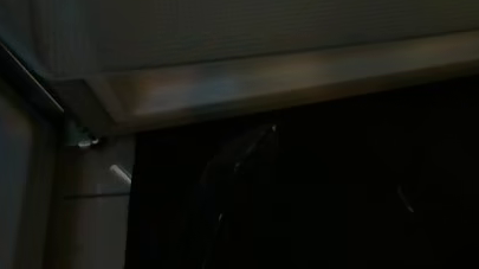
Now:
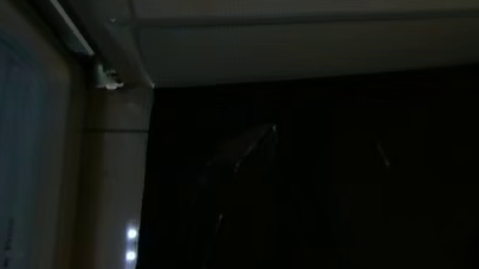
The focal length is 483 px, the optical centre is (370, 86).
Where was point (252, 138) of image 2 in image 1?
on the gripper
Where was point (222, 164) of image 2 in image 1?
on the gripper
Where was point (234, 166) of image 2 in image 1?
on the gripper
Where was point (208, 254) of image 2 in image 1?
on the gripper
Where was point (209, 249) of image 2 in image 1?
on the gripper
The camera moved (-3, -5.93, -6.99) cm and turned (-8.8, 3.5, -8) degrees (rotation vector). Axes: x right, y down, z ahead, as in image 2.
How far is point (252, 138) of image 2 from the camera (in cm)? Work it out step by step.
In image 1: it moves with the camera, so can't triangulate
Depth by eye ~ 9.9 cm
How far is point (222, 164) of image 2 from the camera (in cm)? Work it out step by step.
In image 1: it moves with the camera, so can't triangulate
Depth by eye ~ 8.5 cm
